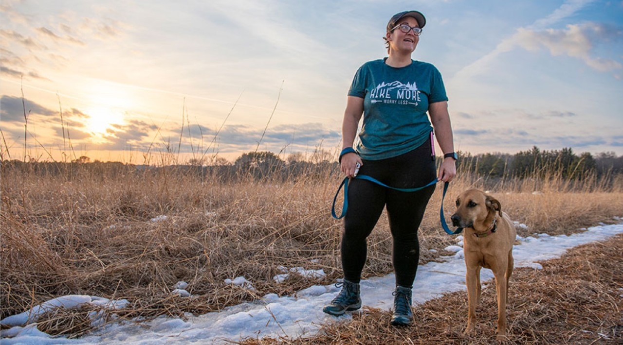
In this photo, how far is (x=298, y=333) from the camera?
237cm

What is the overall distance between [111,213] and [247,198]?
174 centimetres

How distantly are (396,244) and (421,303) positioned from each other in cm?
68

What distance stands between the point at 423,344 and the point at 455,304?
33.2 inches

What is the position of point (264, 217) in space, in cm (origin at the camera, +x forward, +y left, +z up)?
(457, 58, -56)

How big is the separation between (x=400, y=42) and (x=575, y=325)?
2.29m

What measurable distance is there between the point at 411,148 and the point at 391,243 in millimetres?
2343

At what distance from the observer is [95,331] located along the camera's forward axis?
8.13 ft

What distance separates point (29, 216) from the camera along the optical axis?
150 inches

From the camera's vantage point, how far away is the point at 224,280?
10.8 ft

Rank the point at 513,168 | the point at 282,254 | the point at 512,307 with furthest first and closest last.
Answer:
1. the point at 513,168
2. the point at 282,254
3. the point at 512,307

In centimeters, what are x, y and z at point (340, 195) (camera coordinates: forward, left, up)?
(525, -42, -32)

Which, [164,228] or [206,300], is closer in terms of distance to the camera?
[206,300]

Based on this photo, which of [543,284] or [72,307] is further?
[543,284]

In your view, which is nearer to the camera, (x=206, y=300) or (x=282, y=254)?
(x=206, y=300)

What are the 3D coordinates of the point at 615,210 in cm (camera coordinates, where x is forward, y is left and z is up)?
(1111, -911, -113)

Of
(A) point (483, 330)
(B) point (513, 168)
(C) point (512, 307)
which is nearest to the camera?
(A) point (483, 330)

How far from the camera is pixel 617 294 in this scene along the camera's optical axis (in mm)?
3197

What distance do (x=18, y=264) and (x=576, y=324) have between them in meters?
4.21

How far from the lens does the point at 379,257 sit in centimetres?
420

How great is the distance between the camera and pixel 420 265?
14.4 feet

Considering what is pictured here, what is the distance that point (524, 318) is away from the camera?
257cm

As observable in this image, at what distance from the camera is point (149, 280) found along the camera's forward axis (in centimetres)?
321
